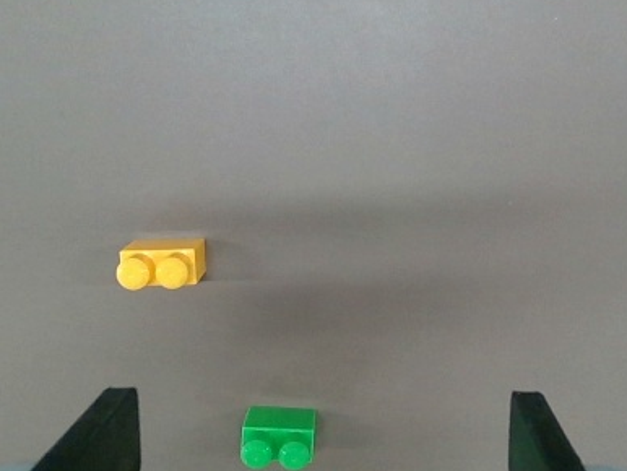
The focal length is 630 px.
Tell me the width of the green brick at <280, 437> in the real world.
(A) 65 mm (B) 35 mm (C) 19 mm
A

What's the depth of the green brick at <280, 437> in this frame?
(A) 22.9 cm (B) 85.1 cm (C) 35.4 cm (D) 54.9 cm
D

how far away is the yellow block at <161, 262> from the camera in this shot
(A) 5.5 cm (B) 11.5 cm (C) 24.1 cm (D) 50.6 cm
D

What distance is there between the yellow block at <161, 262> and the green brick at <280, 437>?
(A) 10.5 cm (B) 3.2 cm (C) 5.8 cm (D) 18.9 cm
D

